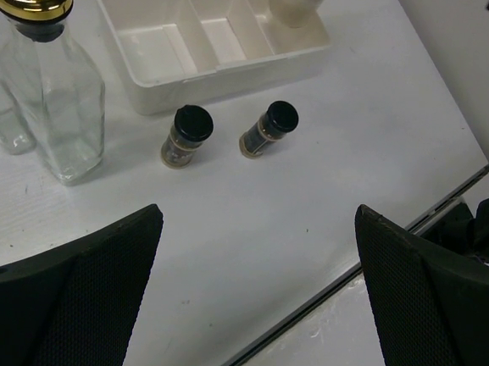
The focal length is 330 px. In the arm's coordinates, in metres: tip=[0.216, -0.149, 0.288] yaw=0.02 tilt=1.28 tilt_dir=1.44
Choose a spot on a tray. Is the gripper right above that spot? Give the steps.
Tray: at (221, 74)
Where the gripper would land: (159, 261)
Gap right in the picture: about 0.035 m
Gap up in the picture: about 0.216 m
Picture right, in the arm's axes = (cos(yaw), sin(yaw)) = (cos(0.02), sin(0.02)) = (1.000, 0.020)
Picture up, in the arm's axes = (-sin(yaw), cos(yaw)) = (-0.020, 1.000)
Move = gap right * picture right + gap up * picture up = 0.035 * (1.000, 0.020) + 0.216 * (-0.020, 1.000) = (0.031, 0.217) m
Goal = tip + move = (0.216, -0.149) + (0.031, 0.217) = (0.247, 0.068) m
Distance to move = sqrt(0.031^2 + 0.217^2) = 0.219 m
Lined up (within 0.02 m)? 0.219 >= 0.02, so no
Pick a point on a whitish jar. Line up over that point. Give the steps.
Whitish jar: at (295, 3)
Where the gripper would land: (159, 261)
Gap right in the picture: about 0.115 m
Gap up in the picture: about 0.325 m
Picture right, in the arm's axes = (cos(yaw), sin(yaw)) = (cos(0.02), sin(0.02)) = (1.000, 0.020)
Picture up, in the arm's axes = (-sin(yaw), cos(yaw)) = (-0.020, 1.000)
Move = gap right * picture right + gap up * picture up = 0.115 * (1.000, 0.020) + 0.325 * (-0.020, 1.000) = (0.108, 0.327) m
Goal = tip + move = (0.216, -0.149) + (0.108, 0.327) = (0.324, 0.178) m
Distance to move = sqrt(0.108^2 + 0.327^2) = 0.344 m
Lined up already (within 0.02 m)? 0.344 >= 0.02, so no
